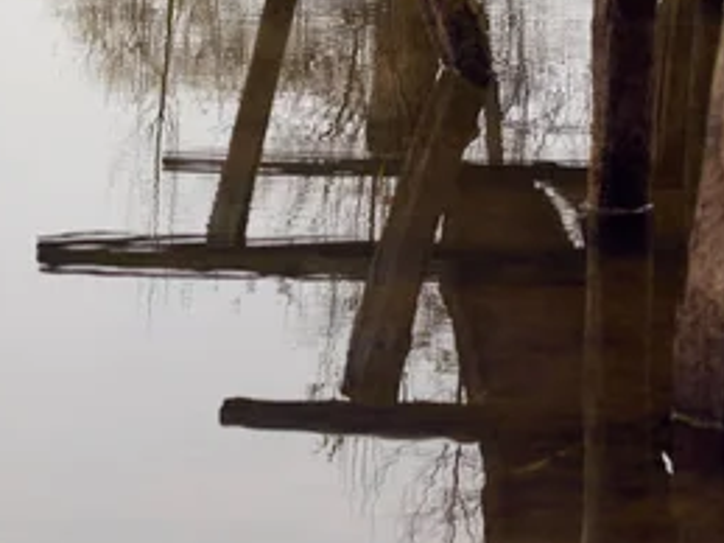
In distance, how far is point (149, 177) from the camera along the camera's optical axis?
1084cm

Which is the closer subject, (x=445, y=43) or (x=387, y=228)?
(x=387, y=228)

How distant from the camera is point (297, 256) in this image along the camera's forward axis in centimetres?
960

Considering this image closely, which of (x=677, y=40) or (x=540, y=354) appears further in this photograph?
(x=677, y=40)

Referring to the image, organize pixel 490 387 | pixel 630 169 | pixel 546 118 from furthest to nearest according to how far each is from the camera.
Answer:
pixel 546 118
pixel 630 169
pixel 490 387

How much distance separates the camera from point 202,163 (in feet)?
36.8

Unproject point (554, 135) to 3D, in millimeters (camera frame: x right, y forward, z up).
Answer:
(794, 11478, 559)

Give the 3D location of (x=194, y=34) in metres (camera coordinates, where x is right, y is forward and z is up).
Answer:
(-0.85, 14.06, 1.20)

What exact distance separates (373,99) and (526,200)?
6.78 ft

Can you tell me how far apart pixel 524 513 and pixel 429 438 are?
76 cm

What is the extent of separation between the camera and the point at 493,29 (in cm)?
1394

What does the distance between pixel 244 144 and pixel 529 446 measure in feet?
15.3

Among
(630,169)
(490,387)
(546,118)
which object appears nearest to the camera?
(490,387)

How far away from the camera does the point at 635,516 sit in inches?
260

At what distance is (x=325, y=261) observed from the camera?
31.2 feet

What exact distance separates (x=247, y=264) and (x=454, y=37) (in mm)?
3090

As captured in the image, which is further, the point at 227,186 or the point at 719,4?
the point at 719,4

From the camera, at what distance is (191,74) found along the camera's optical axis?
1323cm

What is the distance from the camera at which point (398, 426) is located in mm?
7536

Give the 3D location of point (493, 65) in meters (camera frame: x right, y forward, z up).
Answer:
(0.61, 12.92, 0.96)

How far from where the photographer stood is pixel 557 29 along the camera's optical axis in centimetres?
1400

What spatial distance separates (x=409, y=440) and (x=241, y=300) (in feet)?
5.74

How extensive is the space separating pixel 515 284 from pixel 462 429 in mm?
1618
